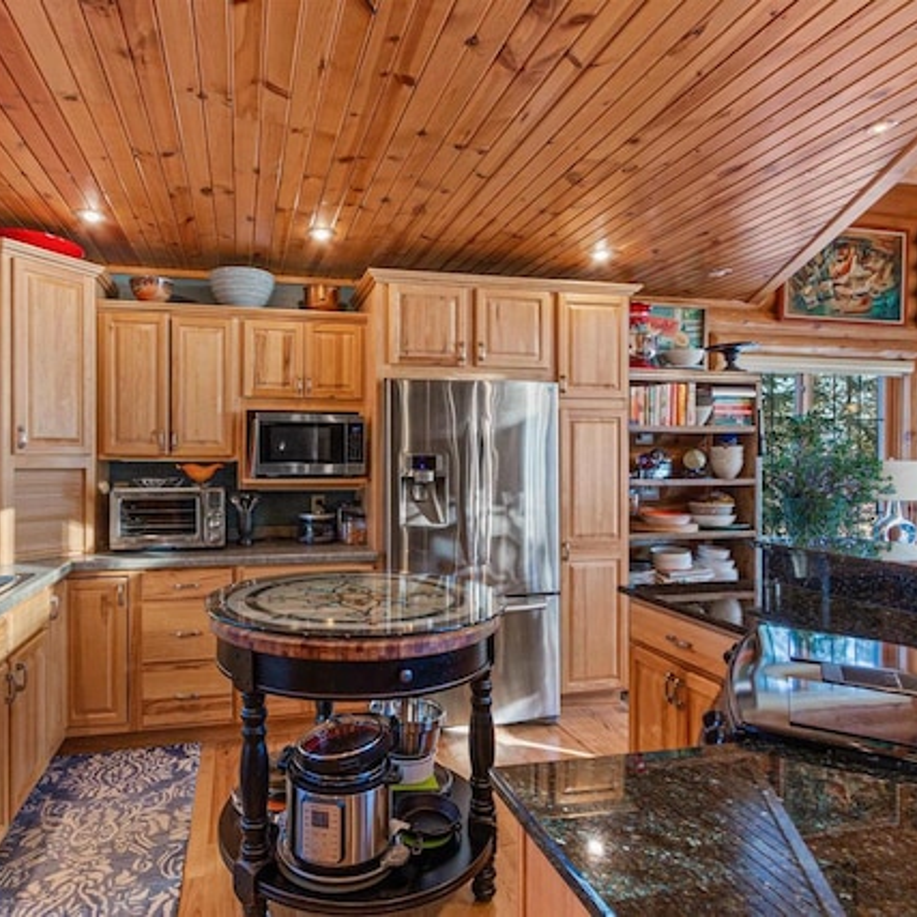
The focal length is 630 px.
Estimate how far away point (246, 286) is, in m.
3.379
